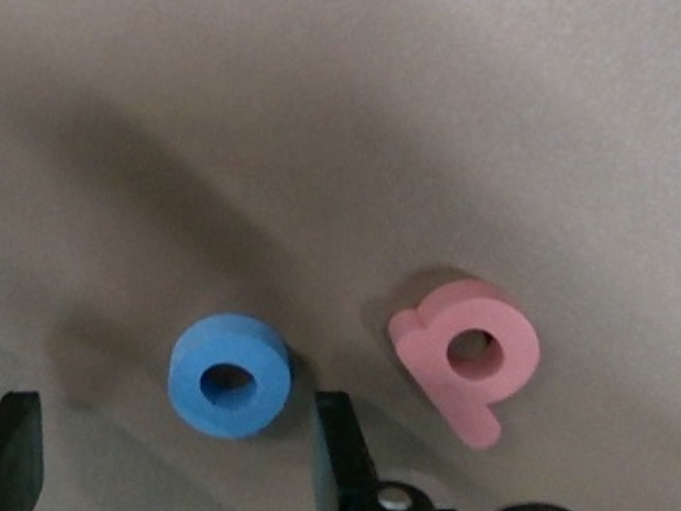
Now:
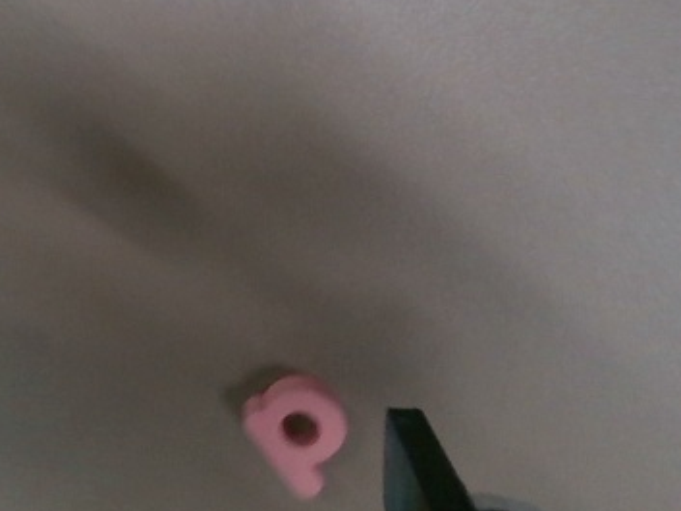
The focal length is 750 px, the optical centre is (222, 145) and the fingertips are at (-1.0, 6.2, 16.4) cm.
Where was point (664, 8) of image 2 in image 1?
out of view
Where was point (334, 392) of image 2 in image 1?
[517, 301]
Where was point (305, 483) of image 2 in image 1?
[484, 429]
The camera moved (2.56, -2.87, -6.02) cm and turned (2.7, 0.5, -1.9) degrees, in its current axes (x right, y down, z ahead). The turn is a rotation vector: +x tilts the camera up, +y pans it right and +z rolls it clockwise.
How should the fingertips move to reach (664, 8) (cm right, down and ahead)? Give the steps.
In image 1: out of view, so can't triangulate
Depth ≈ 18.1 cm
Right of the camera = (x - centre x) * depth / focal length = (664 - 222) * 18.1 / 750 = 10.7 cm
Down from the camera = (y - centre y) * depth / focal length = (8 - 145) * 18.1 / 750 = -3.3 cm
Offset = (right, down, depth) - fingertips = (10.7, -3.3, 18.1) - (-1.0, 6.2, 16.4) = (11.7, -9.5, 1.7) cm
Between the fingers? no
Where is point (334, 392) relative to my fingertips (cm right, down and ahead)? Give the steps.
In image 1: (517, 301)
Lens distortion: small
Without the rotation = (517, 301) rotated by (-2.7, -0.5, 1.9) degrees = (507, 347)
Shift in x = 507 - 334 = 173 px
Pixels from centre = 507 - 222 = 285 px
Depth = (focal length * move right - pixels from centre * move ahead) / shift = (750 * 2.56 - 285 * (-6.02)) / 173 = (1920 - (-1715.7)) / 173 = 3635.7 / 173 = 21.0 cm
Right of the camera = (x - centre x) * depth / focal length = (334 - 222) * 21.0 / 750 = 3.1 cm
Down from the camera = (y - centre y) * depth / focal length = (392 - 145) * 21.0 / 750 = 6.9 cm
Offset = (right, down, depth) - fingertips = (3.1, 6.9, 21.0) - (-1.0, 6.2, 16.4) = (4.1, 0.7, 4.6) cm
Between the fingers? no
